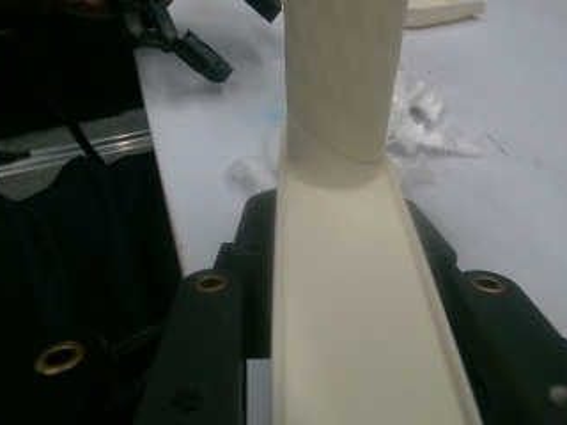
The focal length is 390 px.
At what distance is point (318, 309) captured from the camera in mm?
72

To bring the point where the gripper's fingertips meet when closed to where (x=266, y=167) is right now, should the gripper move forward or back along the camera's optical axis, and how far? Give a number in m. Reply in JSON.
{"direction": "forward", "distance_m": 0.124}

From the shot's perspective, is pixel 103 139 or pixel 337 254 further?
pixel 103 139

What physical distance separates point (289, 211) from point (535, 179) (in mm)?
198

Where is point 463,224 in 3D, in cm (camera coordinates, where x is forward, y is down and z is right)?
(20.0, 0.6, 9.5)

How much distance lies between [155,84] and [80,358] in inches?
11.05

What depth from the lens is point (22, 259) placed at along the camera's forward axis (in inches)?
7.80

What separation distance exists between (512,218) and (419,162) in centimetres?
6.1

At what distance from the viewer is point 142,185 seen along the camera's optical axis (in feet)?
0.990

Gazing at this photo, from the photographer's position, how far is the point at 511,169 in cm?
22.8

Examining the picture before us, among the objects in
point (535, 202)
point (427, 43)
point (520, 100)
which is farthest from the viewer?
point (427, 43)

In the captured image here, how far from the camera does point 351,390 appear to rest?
0.060 metres

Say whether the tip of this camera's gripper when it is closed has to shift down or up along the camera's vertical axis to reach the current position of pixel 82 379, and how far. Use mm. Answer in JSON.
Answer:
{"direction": "down", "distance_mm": 16}

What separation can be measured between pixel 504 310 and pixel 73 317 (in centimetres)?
20.2

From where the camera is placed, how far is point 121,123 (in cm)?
139.6

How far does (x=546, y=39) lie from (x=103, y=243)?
16.23 inches

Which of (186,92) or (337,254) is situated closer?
(337,254)

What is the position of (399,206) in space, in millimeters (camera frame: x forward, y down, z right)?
(92, -2, 28)

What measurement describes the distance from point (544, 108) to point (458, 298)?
270 mm

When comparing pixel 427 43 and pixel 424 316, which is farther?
pixel 427 43

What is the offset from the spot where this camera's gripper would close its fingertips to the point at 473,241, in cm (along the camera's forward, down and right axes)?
(8.0, 0.6, 8.5)

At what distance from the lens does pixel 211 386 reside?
5.2 cm

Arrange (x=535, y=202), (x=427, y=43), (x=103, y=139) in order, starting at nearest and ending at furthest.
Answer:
(x=535, y=202)
(x=427, y=43)
(x=103, y=139)

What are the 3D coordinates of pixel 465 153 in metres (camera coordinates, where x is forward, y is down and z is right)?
(0.237, -0.037, 0.114)

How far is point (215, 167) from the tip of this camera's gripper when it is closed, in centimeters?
14.0

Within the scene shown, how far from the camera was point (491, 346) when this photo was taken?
5.8 cm

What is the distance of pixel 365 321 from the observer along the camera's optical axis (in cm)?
6.9
